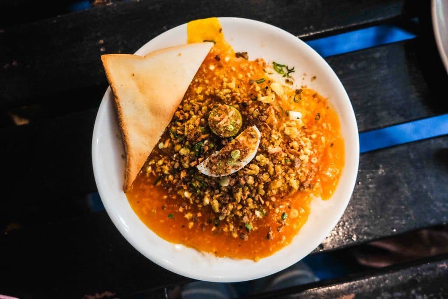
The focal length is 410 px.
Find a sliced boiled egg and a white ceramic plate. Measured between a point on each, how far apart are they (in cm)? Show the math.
Sliced boiled egg: at (232, 154), depth ≈ 33.0 cm
White ceramic plate: at (321, 209), depth ≈ 34.9 cm
Difference across the image ≈ 9.0 cm
Depth difference = 34.9 − 33.0 = 1.9 cm
Straight-line distance = √(difference across the image² + depth difference²) = √(9.0² + 1.9²) = 9.2 cm
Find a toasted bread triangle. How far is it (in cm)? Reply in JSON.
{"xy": [149, 95], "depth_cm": 34.1}
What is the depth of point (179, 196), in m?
0.347
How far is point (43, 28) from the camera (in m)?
0.396
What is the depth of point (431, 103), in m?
0.401
